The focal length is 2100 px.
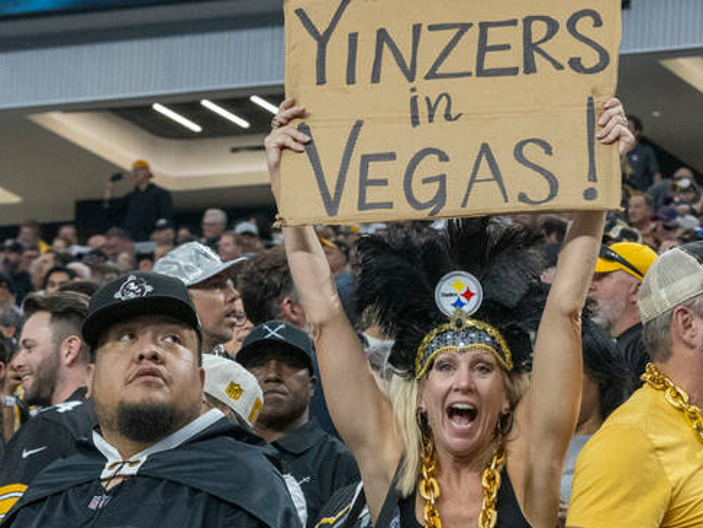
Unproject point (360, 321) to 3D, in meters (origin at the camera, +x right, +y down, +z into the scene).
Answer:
(0.02, 0.14, 4.99)

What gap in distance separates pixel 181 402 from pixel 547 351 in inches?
28.8

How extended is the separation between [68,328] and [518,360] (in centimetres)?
244

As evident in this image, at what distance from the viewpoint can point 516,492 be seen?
422 cm

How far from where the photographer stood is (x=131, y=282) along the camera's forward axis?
4085 millimetres

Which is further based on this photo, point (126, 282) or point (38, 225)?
point (38, 225)

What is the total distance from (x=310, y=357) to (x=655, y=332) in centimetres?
250

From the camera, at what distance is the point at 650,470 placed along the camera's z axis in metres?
3.80

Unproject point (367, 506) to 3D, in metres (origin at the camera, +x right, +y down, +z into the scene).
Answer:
(0.03, 0.53, 4.59)

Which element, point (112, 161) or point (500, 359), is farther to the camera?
point (112, 161)

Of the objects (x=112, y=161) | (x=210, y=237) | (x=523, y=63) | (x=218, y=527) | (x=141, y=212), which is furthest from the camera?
(x=112, y=161)

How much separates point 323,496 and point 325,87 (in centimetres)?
175

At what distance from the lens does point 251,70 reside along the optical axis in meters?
22.1

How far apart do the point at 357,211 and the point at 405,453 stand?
21.3 inches

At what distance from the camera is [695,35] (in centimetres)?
2039

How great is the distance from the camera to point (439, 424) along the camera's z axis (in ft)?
14.0

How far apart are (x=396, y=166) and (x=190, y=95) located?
60.3ft

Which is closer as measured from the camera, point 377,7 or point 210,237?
point 377,7

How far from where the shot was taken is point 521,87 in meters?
4.56

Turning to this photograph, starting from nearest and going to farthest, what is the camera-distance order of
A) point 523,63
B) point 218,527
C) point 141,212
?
point 218,527 < point 523,63 < point 141,212

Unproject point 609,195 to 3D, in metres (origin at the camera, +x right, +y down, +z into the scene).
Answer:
(0.53, -0.14, 4.34)

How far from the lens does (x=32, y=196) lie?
2773cm

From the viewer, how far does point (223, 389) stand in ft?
17.5
